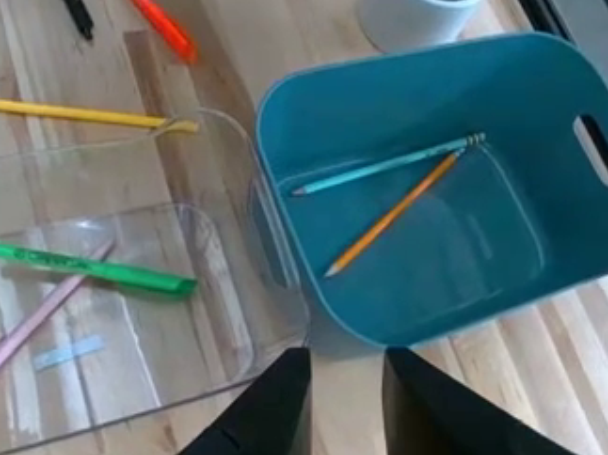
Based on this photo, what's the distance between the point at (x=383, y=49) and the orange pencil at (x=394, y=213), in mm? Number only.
167
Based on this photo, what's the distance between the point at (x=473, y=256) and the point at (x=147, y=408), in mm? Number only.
289
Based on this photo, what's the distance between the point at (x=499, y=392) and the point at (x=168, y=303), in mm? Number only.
263
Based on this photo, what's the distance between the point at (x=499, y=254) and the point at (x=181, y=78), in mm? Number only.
305
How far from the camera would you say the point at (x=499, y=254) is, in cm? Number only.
52.1
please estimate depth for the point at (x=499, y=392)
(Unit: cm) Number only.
47.1
